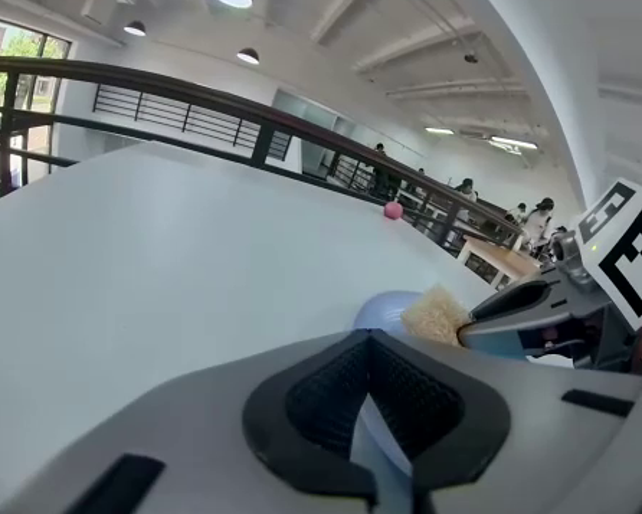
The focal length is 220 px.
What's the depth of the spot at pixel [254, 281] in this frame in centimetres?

27.4 cm

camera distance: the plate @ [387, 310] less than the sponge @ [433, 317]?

no

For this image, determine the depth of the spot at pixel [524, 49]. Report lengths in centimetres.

65.0 cm

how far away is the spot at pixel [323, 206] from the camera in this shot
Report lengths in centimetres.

65.5 cm

